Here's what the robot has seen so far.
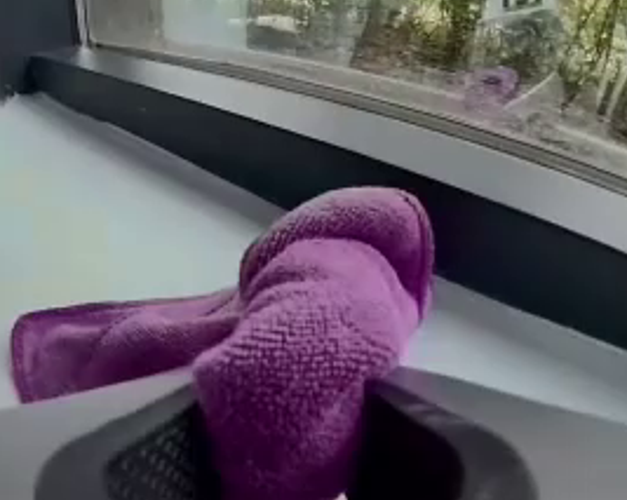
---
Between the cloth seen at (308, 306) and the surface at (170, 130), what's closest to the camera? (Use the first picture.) the cloth seen at (308, 306)
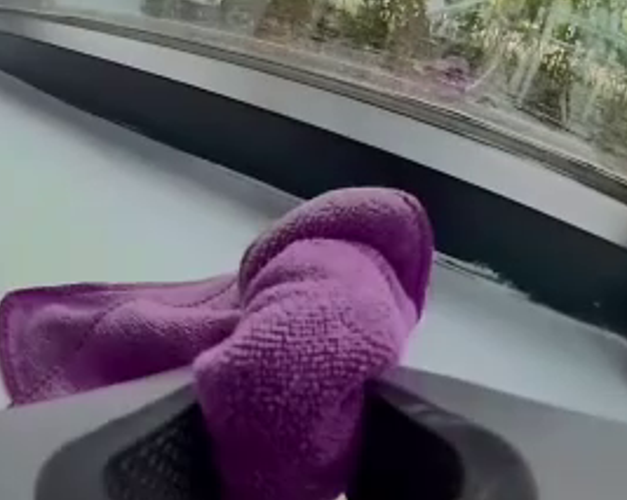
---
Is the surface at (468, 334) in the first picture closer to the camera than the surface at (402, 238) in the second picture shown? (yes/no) no
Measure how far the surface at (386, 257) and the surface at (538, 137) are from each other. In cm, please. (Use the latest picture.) 17.5 centimeters
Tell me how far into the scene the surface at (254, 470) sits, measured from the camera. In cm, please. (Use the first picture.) 7.7 centimeters
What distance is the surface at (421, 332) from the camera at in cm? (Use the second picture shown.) 16.1 centimeters
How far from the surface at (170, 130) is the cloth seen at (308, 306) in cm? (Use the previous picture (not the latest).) 20.3 centimeters
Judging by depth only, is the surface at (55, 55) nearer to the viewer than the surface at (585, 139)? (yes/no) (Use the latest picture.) no
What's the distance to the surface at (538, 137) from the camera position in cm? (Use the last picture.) 20.6 centimeters
